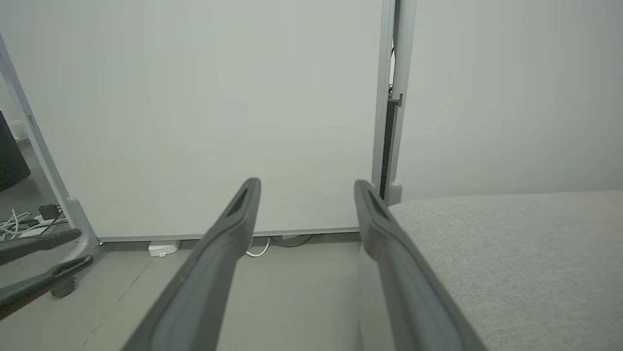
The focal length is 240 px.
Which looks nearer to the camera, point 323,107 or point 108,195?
point 323,107

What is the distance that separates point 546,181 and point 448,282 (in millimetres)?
755

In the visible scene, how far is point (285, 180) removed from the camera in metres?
0.722

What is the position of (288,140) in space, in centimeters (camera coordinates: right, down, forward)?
(-5.6, -9.9, 67.0)

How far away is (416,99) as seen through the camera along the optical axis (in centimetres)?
62.2

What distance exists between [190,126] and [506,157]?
919mm

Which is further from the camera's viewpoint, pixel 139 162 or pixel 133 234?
pixel 133 234

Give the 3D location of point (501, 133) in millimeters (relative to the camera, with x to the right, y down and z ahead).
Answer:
(546, -118, 656)

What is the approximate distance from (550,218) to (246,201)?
17.98 inches

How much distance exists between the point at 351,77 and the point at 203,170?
492 millimetres

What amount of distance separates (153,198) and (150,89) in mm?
335

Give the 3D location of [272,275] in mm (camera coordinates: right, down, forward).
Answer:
(-113, 310, 739)

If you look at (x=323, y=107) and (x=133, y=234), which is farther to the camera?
(x=133, y=234)

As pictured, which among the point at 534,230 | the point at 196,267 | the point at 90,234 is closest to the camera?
the point at 196,267

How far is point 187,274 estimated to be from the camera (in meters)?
0.060

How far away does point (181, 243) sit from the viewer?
0.897 metres

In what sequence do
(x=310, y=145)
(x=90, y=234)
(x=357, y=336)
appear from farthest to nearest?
(x=90, y=234), (x=310, y=145), (x=357, y=336)

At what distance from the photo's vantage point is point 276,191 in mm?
738

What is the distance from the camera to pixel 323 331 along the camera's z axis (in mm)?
575

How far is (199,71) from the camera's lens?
59.3 cm

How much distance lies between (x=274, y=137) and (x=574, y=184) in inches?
38.08

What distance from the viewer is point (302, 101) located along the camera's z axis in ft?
2.055

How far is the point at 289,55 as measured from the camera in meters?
0.579
